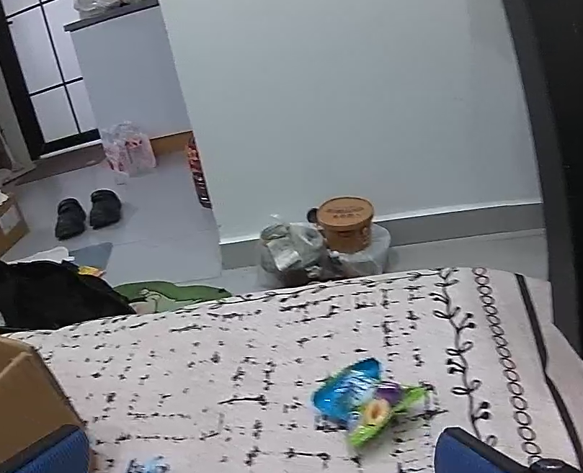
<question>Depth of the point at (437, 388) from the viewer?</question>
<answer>Roughly 0.301 m from the viewpoint.</answer>
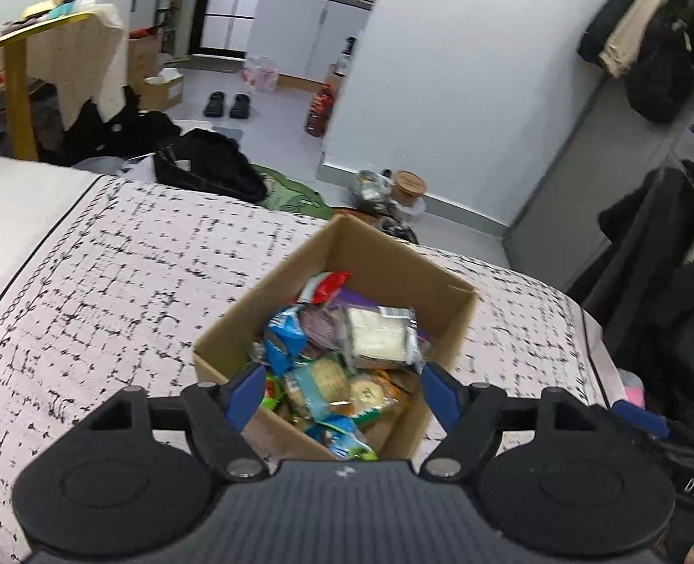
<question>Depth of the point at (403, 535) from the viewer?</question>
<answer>Roughly 0.041 m from the viewpoint.</answer>
